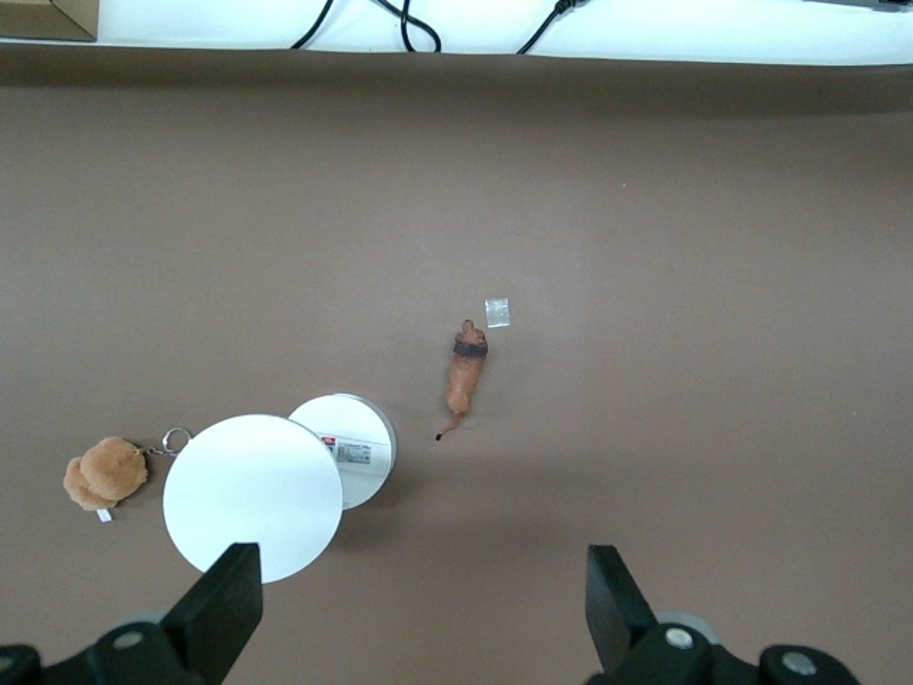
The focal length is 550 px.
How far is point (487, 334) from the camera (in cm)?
59.8
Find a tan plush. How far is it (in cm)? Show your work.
Location: (103, 477)
Edge pixels: (90, 450), (122, 499)
Apparent size = √((122 − 90)² + (499 − 450)²) = 59 px
Physical size ≈ 5.9 cm
Distance from the camera = focal length × physical size ÷ apparent size = 550 × 5.9 ÷ 59 = 55.0 cm
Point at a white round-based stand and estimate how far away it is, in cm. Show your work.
Location: (254, 478)
Edge pixels: (167, 480), (340, 512)
Apparent size = √((340 − 167)² + (512 − 480)²) = 176 px
Physical size ≈ 11.6 cm
Distance from the camera = focal length × physical size ÷ apparent size = 550 × 11.6 ÷ 176 = 36.2 cm
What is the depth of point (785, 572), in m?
0.594
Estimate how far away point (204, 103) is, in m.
0.599
